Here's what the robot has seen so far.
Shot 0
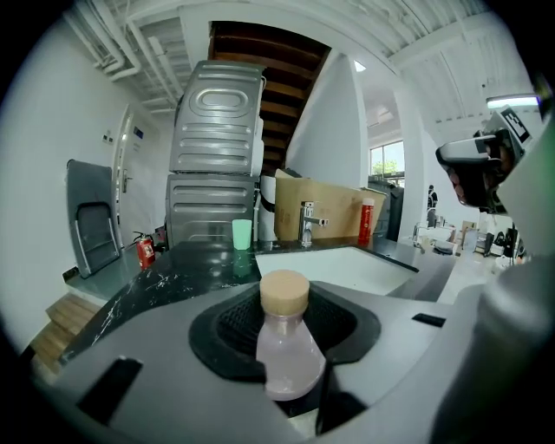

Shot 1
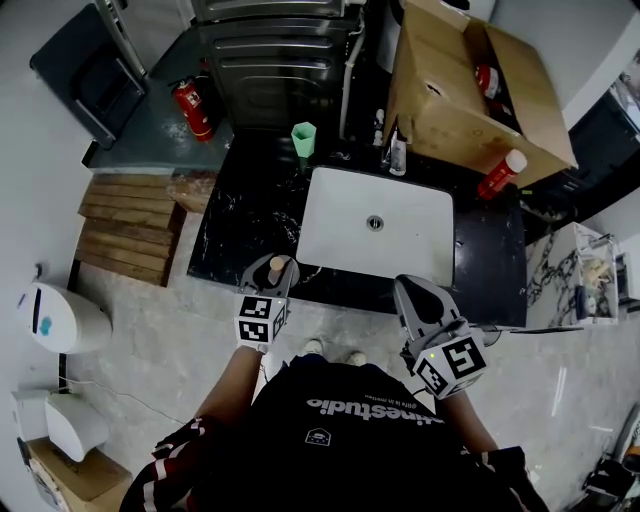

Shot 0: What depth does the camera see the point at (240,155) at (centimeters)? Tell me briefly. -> Maybe 69 cm.
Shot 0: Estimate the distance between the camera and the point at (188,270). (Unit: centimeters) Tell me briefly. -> Estimated at 26 cm.
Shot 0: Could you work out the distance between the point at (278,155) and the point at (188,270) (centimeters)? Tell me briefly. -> I'd say 242 cm.
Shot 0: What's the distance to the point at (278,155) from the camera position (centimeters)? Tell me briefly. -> About 228 cm from the camera.
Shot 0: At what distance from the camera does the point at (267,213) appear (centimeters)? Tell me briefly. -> I'd say 148 cm.
